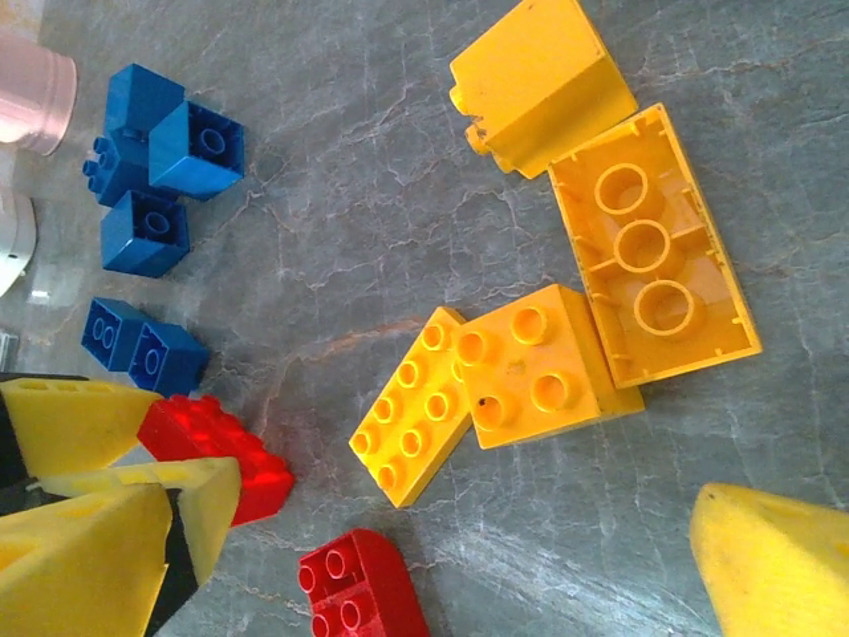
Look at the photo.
**Is it accurate to tell a viewer of this photo that the red lego at (x=354, y=583) sits on the right side of the square yellow brick at (x=535, y=372)?**
no

**If a strip of tape covers one side edge of the picture far enough to hide the square yellow brick at (x=535, y=372) but not the red lego at (x=354, y=583), which edge is it on: left or right?**
right

